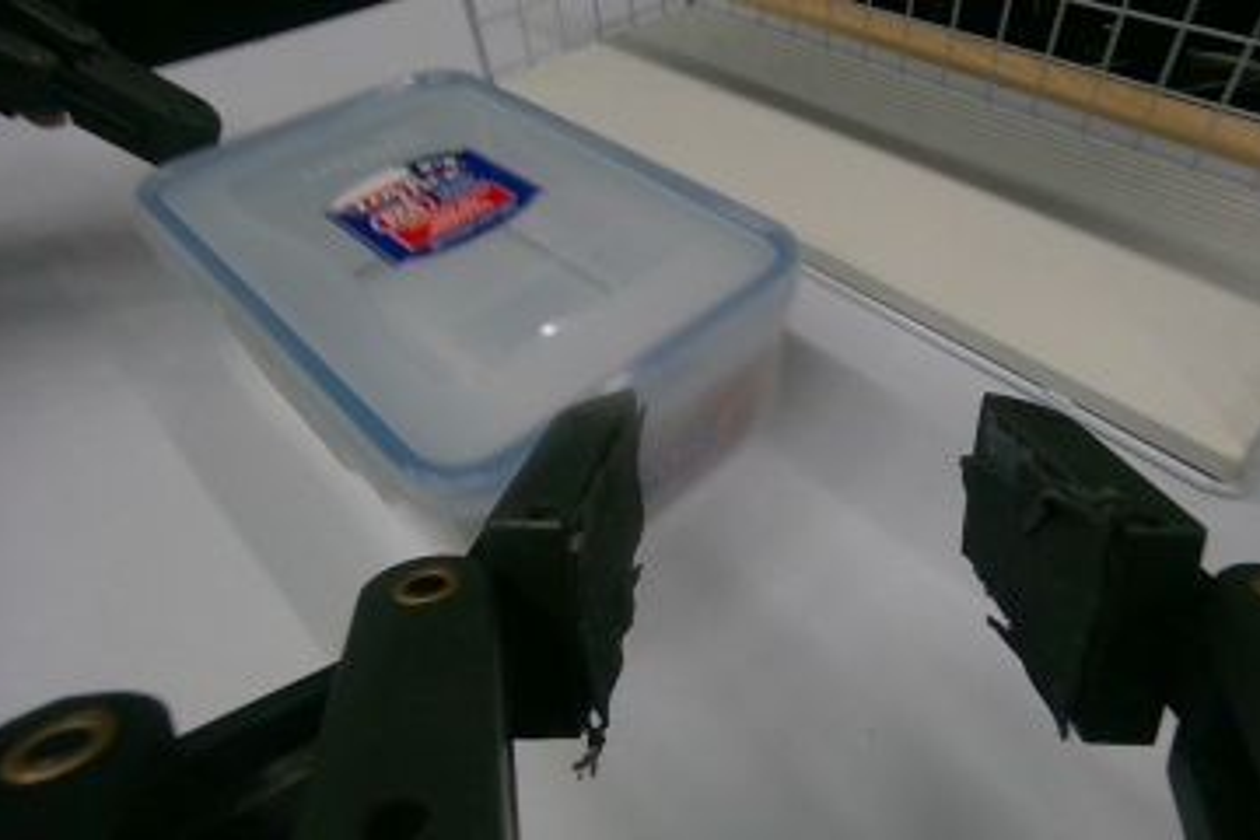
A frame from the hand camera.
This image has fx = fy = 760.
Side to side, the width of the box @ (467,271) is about 8.1 in.
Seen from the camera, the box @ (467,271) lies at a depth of 8.1 in.
